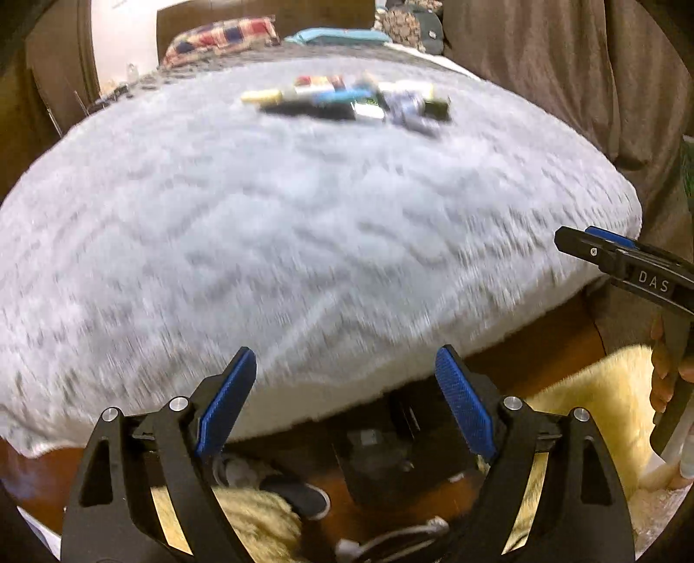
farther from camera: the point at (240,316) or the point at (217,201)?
The point at (217,201).
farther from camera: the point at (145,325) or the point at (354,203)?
The point at (354,203).
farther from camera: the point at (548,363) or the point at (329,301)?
The point at (548,363).
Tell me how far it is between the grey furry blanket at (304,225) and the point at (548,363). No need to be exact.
About 768 mm.
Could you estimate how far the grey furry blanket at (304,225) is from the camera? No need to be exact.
About 150 mm.
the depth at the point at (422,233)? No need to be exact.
About 159 mm.
